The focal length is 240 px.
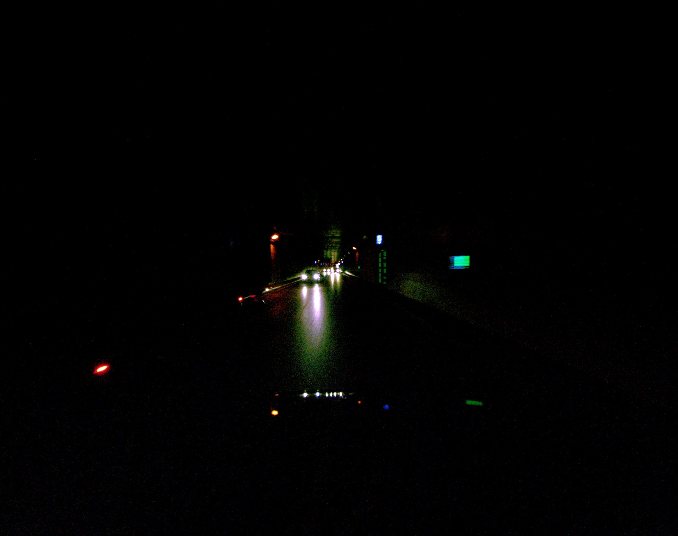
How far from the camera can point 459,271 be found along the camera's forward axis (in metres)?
5.59

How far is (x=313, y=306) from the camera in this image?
33.8 feet

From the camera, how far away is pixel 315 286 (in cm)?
2105

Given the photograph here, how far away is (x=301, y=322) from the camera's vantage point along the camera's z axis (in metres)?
7.50

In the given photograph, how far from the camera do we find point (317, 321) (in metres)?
7.51

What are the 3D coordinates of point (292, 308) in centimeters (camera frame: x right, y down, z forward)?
(-202, 158, 993)

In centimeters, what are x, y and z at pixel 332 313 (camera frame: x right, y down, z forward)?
(-29, 157, 876)

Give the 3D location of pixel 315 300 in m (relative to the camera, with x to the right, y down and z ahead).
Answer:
(-1.29, 1.53, 12.19)

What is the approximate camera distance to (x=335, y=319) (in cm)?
772

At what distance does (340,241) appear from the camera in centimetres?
2664

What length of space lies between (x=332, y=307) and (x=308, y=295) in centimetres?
488

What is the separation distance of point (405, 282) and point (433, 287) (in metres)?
2.95

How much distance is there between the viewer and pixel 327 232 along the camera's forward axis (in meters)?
19.8

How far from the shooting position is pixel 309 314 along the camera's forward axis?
8.61m
